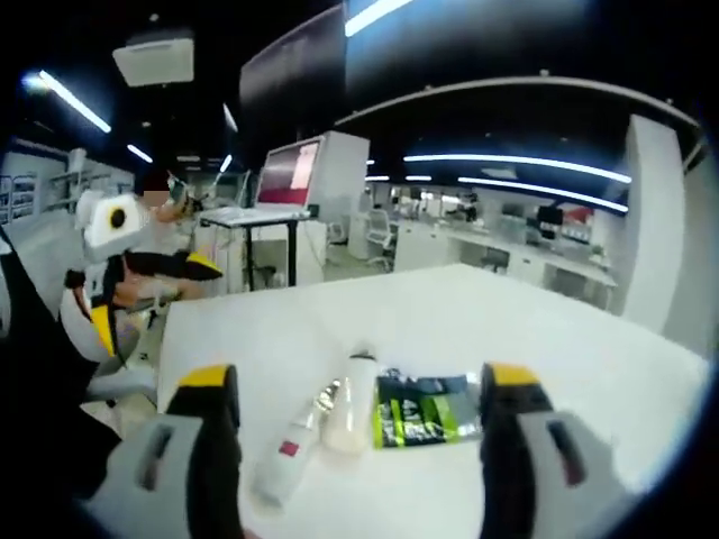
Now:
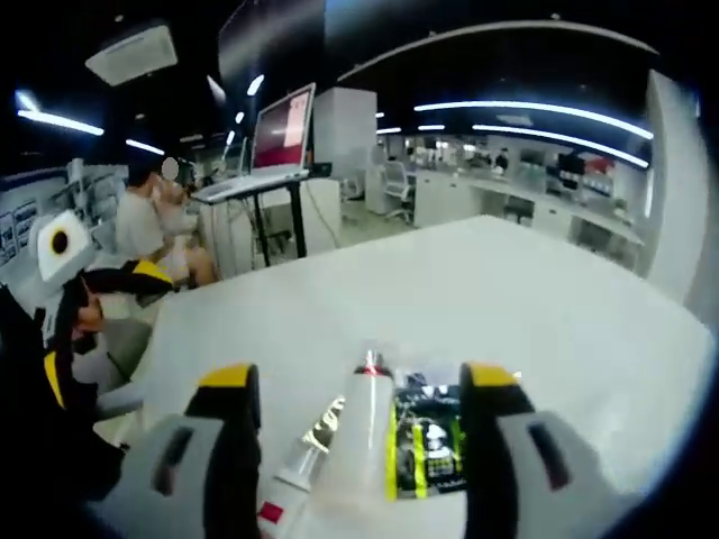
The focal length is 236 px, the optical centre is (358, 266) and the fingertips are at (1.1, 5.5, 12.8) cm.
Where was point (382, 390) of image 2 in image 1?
[370, 375]
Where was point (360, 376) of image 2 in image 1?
[356, 362]
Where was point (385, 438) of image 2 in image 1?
[371, 407]
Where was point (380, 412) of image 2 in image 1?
[367, 390]
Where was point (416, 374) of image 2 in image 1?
[393, 369]
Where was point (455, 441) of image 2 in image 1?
[425, 412]
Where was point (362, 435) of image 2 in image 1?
[354, 403]
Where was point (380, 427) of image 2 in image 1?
[367, 399]
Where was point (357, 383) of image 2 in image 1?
[352, 368]
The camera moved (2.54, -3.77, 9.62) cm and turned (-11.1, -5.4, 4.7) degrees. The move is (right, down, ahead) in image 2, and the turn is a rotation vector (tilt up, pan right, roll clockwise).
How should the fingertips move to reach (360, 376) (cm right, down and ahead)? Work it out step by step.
Match in image 1: (356, 362)
Lens distortion: small
With the camera's turn undone = (356, 362) rotated by (11.1, 5.4, -4.7) degrees = (383, 311)
Disparity in y = 311 - 376 = -65 px
Pixels from centre = 311 - 266 = 45 px
Depth = (focal length * move down - pixels from centre * move ahead) / disparity = (236 * (-3.77) - 45 * 9.62) / (-65) = (-889.72 - 432.9) / (-65) = -1322.62 / (-65) = 20.3 cm
Right of the camera ~ 0.2 cm
Down from the camera ~ 10.3 cm
Offset = (right, down, depth) - fingertips = (0.2, 10.3, 20.3) - (1.1, 5.5, 12.8) = (-0.9, 4.8, 7.5) cm
If I closed now, would that point be between the fingertips? no
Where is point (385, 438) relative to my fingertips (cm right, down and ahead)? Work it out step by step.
Match in image 1: (371, 407)
Lens distortion: too large to triangulate
Estimated depth ~ 14.1 cm
Right of the camera ~ 2.1 cm
Down from the camera ~ 12.9 cm
Offset = (right, down, depth) - fingertips = (2.1, 12.9, 14.1) - (1.1, 5.5, 12.8) = (1.0, 7.4, 1.3) cm
If I closed now, would that point be between the fingertips? no
